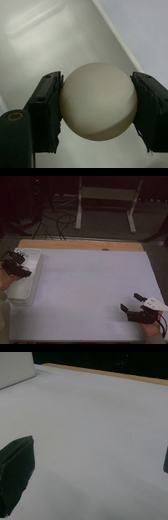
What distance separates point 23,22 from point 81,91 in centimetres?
17.8

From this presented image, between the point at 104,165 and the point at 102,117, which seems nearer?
the point at 102,117

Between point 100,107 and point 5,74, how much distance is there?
0.421 ft

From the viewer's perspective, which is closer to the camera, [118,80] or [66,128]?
[118,80]

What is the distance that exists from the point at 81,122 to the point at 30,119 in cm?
2.6

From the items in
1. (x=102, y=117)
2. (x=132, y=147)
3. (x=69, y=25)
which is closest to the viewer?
(x=102, y=117)

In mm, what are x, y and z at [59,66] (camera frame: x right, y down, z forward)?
(-30, -22, 219)

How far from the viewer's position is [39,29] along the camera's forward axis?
0.742 feet

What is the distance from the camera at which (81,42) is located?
0.220 m

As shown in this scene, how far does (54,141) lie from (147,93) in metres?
0.049

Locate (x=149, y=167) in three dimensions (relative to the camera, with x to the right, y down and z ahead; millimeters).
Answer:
(71, 90, 196)

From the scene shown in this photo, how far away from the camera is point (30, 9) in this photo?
0.224 metres

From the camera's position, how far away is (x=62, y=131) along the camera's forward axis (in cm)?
21.1

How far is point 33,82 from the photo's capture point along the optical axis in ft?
0.716

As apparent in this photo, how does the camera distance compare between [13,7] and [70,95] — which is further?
[13,7]

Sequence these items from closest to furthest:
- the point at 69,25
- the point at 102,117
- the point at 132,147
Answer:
the point at 102,117, the point at 132,147, the point at 69,25

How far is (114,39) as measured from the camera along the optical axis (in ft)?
0.718

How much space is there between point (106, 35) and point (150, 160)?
0.152m

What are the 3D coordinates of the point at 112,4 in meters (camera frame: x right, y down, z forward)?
(0.036, -0.101, 0.225)

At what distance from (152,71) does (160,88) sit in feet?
0.440

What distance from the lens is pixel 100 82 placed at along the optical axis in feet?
0.302

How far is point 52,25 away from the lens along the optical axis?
0.225 m

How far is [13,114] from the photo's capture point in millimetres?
73
